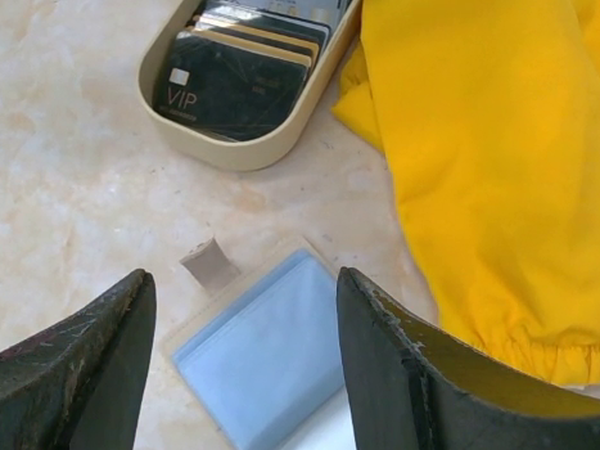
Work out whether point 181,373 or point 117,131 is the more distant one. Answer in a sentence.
Of the two, point 181,373 and point 117,131, the farther is point 117,131.
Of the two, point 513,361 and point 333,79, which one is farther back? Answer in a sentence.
Checking point 513,361 against point 333,79, the farther from the camera turns out to be point 333,79.
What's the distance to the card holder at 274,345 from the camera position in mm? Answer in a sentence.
The card holder at 274,345 lies at roughly 296 millimeters from the camera.
